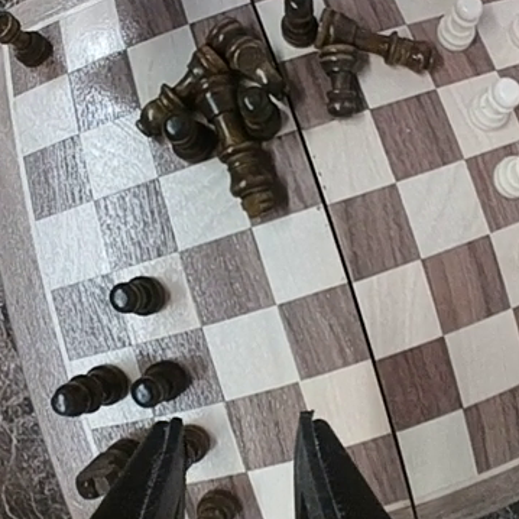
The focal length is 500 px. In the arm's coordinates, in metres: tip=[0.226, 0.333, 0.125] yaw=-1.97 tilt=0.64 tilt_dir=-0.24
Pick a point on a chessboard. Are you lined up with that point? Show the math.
Chessboard: pixel (375, 305)
Spot straight below the gripper: (268, 370)
Gap right in the image ≈ 0.040 m
Gap up in the image ≈ 0.023 m
Image right, in the arm's axes = (cos(yaw), sin(yaw)) = (cos(-1.97), sin(-1.97)) = (-0.389, -0.921)
Image up, in the arm's axes = (-sin(yaw), cos(yaw)) = (0.921, -0.389)
Move = gap right × image right + gap up × image up = 0.040 × (-0.389, -0.921) + 0.023 × (0.921, -0.389) = (0.006, -0.046) m
Target = tip + move = (0.226, 0.333) + (0.006, -0.046) = (0.232, 0.287) m
Distance to move = √(0.006² + (-0.046)²) = 0.046 m
Lined up (within 0.02 m)? 0.046 ≥ 0.02, so no
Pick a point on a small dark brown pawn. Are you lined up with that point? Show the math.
Small dark brown pawn: pixel (31, 48)
Spot straight below the gripper: (268, 370)
Gap right in the image ≈ -0.104 m
Gap up in the image ≈ 0.136 m
Image right, in the arm's axes = (cos(yaw), sin(yaw)) = (cos(-1.97), sin(-1.97)) = (-0.389, -0.921)
Image up, in the arm's axes = (-sin(yaw), cos(yaw)) = (0.921, -0.389)
Move = gap right × image right + gap up × image up = -0.104 × (-0.389, -0.921) + 0.136 × (0.921, -0.389) = (0.166, 0.043) m
Target = tip + move = (0.226, 0.333) + (0.166, 0.043) = (0.392, 0.376) m
Distance to move = √(0.166² + 0.043²) = 0.171 m
Lined up (within 0.02 m)? 0.171 ≥ 0.02, so no
